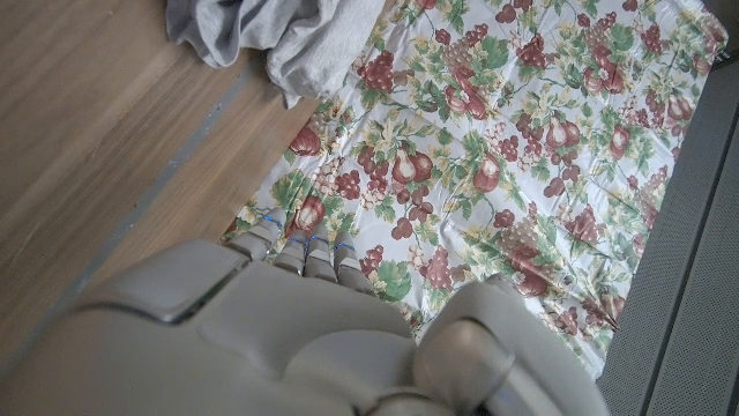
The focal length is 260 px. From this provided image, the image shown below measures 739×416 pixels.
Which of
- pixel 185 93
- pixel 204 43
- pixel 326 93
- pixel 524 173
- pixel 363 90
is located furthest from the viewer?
pixel 524 173

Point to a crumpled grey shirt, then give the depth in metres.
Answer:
[271,34], 0.203 metres

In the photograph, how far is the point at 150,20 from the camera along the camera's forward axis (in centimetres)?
14.0

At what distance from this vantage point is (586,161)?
2.132 feet

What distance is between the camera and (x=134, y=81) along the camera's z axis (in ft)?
0.50

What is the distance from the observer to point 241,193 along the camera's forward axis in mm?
428

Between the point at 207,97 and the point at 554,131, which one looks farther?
the point at 554,131

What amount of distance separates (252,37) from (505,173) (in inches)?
22.65

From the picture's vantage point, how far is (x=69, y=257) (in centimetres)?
18.5

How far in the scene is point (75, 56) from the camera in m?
0.12

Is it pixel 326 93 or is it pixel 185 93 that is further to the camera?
pixel 326 93

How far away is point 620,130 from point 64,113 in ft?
3.27

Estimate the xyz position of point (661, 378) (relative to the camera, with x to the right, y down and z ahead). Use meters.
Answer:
(1.107, 0.567, 0.956)

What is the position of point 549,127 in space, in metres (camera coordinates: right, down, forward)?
(0.462, -0.200, 0.639)

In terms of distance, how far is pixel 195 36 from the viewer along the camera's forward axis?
15.7 cm

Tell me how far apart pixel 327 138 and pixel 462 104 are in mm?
320

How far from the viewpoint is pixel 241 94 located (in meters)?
0.26

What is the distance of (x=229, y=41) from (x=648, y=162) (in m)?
0.99
